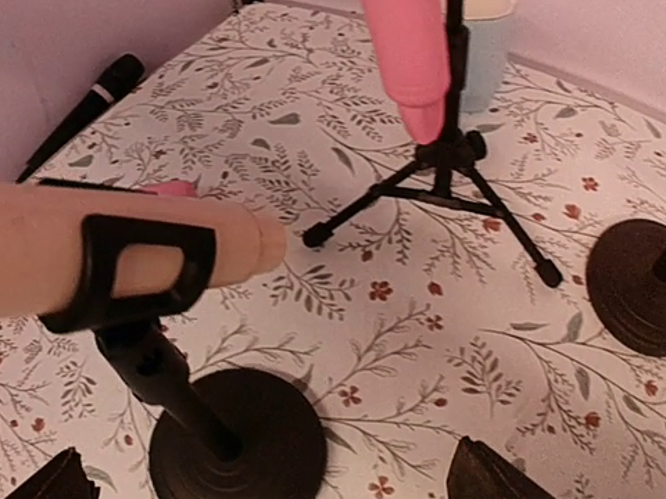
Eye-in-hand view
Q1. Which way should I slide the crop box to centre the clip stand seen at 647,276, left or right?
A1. right

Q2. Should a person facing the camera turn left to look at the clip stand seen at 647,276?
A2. yes

